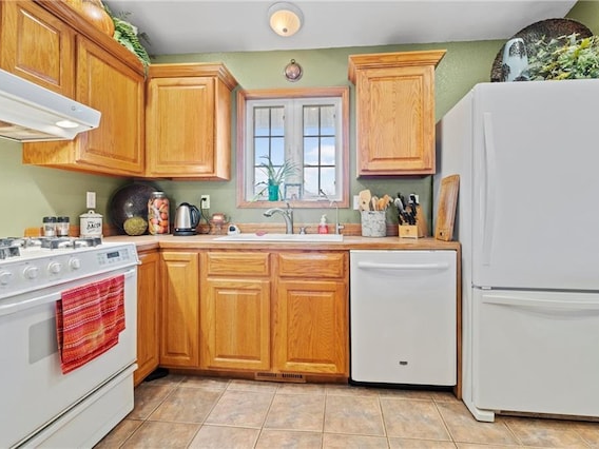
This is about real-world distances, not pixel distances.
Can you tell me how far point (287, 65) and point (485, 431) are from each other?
8.97 feet

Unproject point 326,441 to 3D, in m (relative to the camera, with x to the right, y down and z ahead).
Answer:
(0.13, 1.02, 1.54)

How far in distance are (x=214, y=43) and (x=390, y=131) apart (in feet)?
5.24

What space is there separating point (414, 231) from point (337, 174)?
82cm

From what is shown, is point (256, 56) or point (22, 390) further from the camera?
point (256, 56)

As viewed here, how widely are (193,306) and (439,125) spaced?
6.73 feet

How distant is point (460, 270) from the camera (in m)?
1.84

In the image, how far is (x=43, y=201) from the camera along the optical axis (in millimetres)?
1989

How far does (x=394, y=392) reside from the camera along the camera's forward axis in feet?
6.40

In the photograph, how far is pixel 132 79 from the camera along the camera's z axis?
2313 millimetres

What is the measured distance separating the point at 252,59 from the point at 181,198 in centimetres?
129

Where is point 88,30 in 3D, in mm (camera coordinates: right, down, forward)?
(-1183, -1091, 1884)

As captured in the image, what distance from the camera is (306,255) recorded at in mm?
1991

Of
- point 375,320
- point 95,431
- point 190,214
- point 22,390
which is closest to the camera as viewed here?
point 22,390

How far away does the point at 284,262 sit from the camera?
2007 millimetres

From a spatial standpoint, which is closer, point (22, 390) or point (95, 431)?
point (22, 390)

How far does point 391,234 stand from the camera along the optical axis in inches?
98.1

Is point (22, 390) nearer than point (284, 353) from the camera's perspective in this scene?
Yes

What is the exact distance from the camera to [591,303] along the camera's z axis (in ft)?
5.09

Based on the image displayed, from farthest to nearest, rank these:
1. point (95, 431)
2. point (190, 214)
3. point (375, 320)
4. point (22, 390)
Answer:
point (190, 214) → point (375, 320) → point (95, 431) → point (22, 390)

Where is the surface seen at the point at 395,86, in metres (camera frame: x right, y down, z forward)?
(0.65, -0.93, 2.19)

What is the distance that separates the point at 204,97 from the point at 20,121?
1132 millimetres

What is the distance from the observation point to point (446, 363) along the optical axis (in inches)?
73.1
